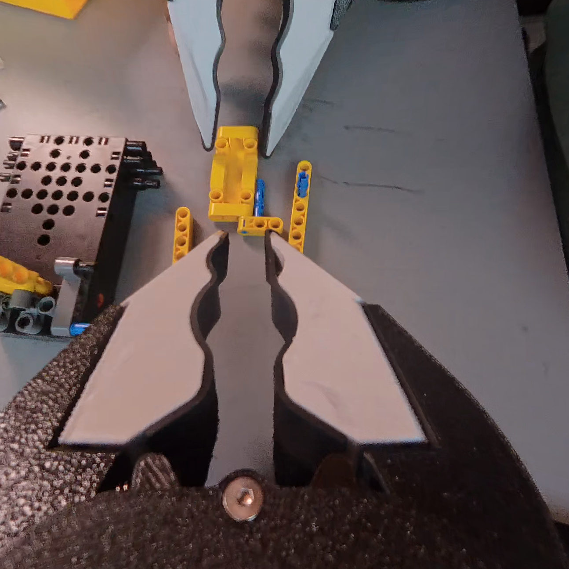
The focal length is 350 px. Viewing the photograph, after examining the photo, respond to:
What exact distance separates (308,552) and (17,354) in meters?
0.180

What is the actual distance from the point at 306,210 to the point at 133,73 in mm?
150

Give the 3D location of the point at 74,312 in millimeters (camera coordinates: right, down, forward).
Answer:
(-88, 11, 140)

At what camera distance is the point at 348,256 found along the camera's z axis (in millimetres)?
184

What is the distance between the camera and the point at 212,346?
0.170 metres

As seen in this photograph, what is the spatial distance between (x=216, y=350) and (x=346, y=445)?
112 mm

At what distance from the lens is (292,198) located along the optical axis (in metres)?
0.193

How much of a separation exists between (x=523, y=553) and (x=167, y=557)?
0.163ft

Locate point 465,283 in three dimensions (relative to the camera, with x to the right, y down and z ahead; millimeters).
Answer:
(87, -1, 181)

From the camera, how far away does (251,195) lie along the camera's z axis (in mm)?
186

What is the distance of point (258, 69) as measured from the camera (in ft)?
0.716

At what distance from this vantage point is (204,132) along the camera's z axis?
0.585ft

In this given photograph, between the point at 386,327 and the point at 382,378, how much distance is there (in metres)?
0.017

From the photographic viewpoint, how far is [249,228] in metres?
0.180

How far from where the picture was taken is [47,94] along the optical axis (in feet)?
0.692

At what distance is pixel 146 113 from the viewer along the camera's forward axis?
208 millimetres

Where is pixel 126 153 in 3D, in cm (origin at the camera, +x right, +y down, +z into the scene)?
(-8.2, -6.8, 17.5)
